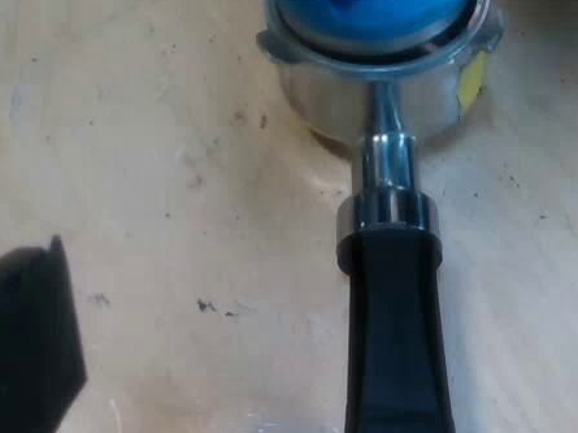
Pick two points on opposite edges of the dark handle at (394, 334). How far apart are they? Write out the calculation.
Real span ≈ 2.0 cm
Endpoints: (350, 336), (441, 332)
Apparent span = √((441 − 350)² + (336 − 332)²) = 91 px
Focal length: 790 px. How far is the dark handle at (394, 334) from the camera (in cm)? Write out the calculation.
Distance from the camera = focal length × real span ÷ apparent span = 790 × 2.0 ÷ 91 = 17.4 cm
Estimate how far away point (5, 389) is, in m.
0.08
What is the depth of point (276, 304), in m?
0.20
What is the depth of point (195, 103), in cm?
23.3
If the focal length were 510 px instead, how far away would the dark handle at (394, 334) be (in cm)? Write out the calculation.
Distance from the camera = focal length × real span ÷ apparent span = 510 × 2.0 ÷ 91 = 11.2 cm
